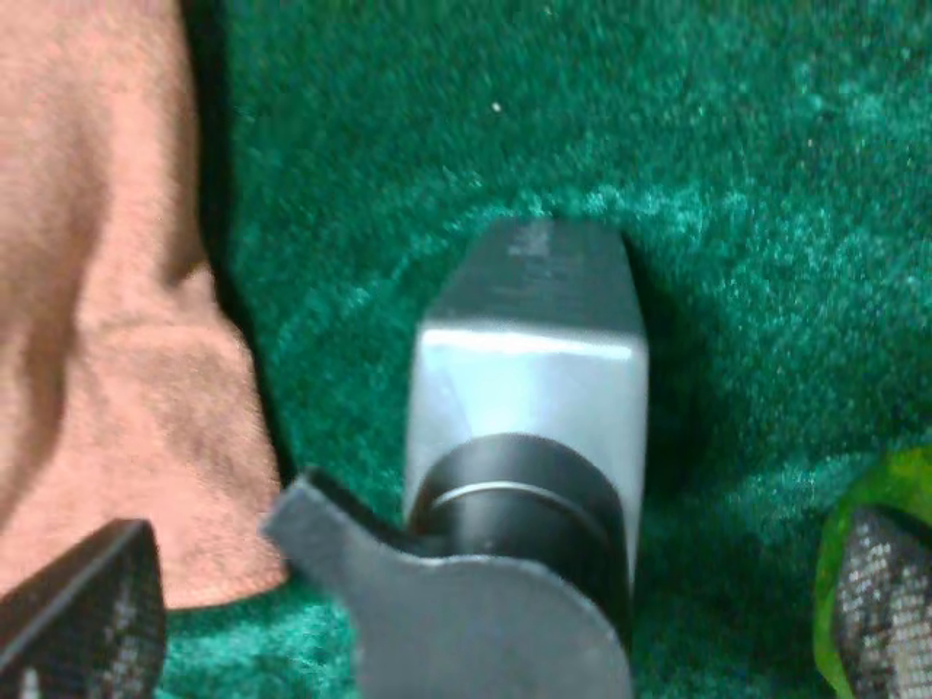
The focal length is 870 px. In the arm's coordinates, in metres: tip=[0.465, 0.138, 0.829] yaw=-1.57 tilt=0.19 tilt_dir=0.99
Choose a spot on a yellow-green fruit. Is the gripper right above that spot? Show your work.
Yellow-green fruit: at (897, 484)
Where the gripper would land: (497, 580)
Offset right in the image ≈ 0.077 m
Offset up in the image ≈ -0.018 m, ignoring height (the point only appears above the landing spot because of the viewpoint)
Image right, in the arm's axes = (cos(yaw), sin(yaw)) = (cos(-1.57), sin(-1.57)) = (0.001, -1.000)
Image up, in the arm's axes = (-sin(yaw), cos(yaw)) = (1.000, 0.001)
Move = offset right · image right + offset up · image up = 0.077 · (0.001, -1.000) + (-0.018) · (1.000, 0.001) = (-0.018, -0.077) m
New position = tip + move = (0.465, 0.138) + (-0.018, -0.077) = (0.447, 0.061) m
Length of the move = √((-0.018)² + (-0.077)²) = 0.079 m
Lined up (within 0.02 m)? 0.079 ≥ 0.02, so no
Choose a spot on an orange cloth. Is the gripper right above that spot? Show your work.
Orange cloth: at (131, 418)
Where the gripper would land: (497, 580)
Offset right in the image ≈ -0.102 m
Offset up in the image ≈ -0.014 m, ignoring height (the point only appears above the landing spot because of the viewpoint)
Image right, in the arm's axes = (cos(yaw), sin(yaw)) = (cos(-1.57), sin(-1.57)) = (0.001, -1.000)
Image up, in the arm's axes = (-sin(yaw), cos(yaw)) = (1.000, 0.001)
Move = offset right · image right + offset up · image up = -0.102 · (0.001, -1.000) + (-0.014) · (1.000, 0.001) = (-0.014, 0.102) m
New position = tip + move = (0.465, 0.138) + (-0.014, 0.102) = (0.451, 0.240) m
Length of the move = √((-0.014)² + 0.102²) = 0.103 m
Lined up (within 0.02 m)? 0.103 ≥ 0.02, so no
